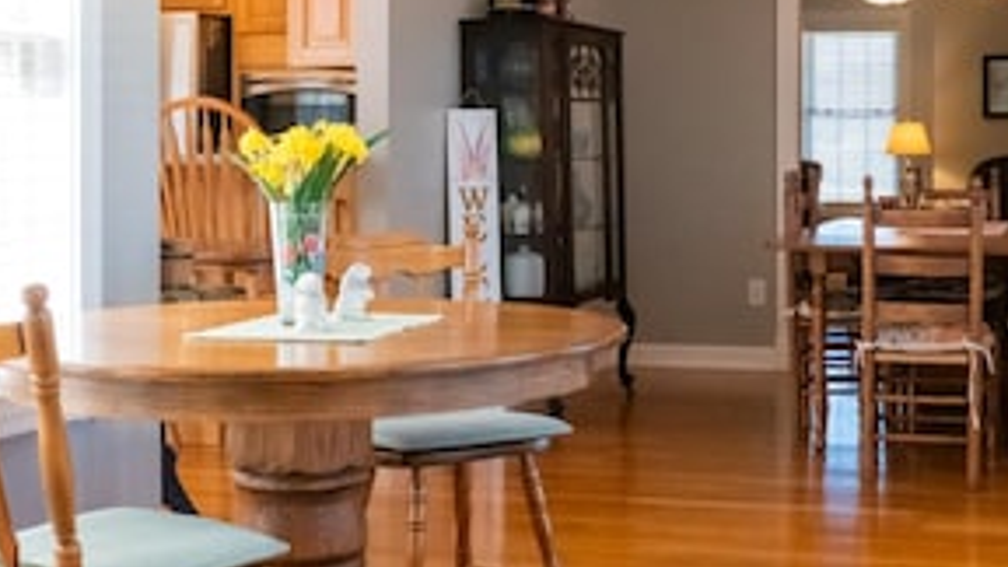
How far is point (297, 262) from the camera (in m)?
3.090
